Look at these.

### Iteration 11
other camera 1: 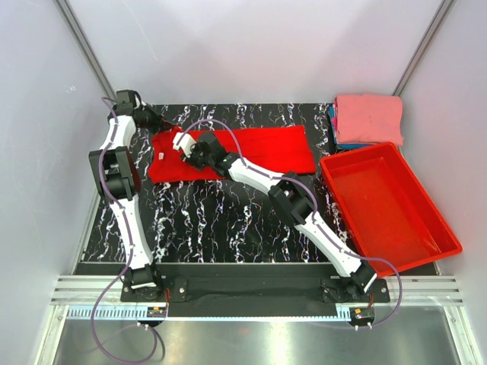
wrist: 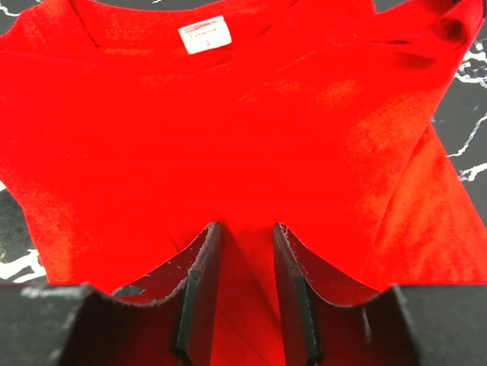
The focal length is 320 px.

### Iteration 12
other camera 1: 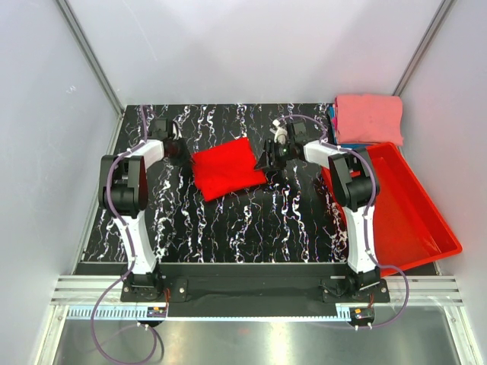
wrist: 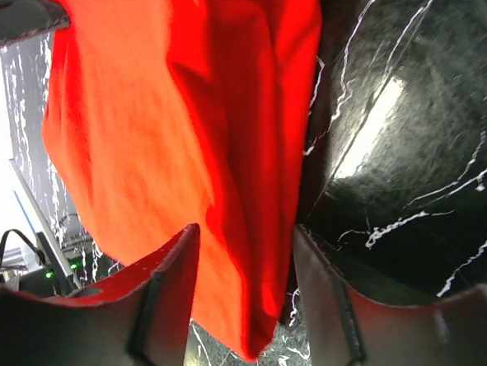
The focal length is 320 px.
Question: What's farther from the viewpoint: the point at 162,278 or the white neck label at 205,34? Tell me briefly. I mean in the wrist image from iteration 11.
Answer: Farther: the white neck label at 205,34

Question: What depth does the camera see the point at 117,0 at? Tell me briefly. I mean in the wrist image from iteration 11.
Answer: Somewhere near 0.196 metres.

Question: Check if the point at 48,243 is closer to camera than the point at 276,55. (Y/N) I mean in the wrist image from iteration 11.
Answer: Y

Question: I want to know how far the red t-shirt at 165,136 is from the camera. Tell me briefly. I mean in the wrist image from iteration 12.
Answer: That's 0.182 metres.

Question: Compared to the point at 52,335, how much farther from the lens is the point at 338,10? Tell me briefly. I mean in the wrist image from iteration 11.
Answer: My estimate is 0.186 metres.

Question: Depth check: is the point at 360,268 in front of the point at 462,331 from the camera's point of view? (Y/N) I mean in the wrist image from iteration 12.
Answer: N

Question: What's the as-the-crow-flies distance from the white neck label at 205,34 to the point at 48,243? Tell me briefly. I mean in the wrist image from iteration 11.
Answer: About 0.138 metres.

